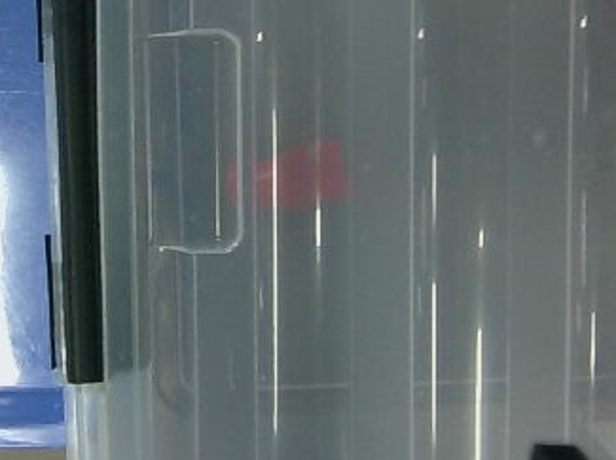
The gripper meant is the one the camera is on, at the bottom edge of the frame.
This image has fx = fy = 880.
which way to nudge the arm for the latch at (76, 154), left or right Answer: I'd say left.
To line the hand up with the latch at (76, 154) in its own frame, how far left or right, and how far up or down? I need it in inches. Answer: Shift 2.3 in left and 1.3 in up.
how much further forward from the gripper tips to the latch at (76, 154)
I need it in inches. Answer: 6.7 in from the fingertips.
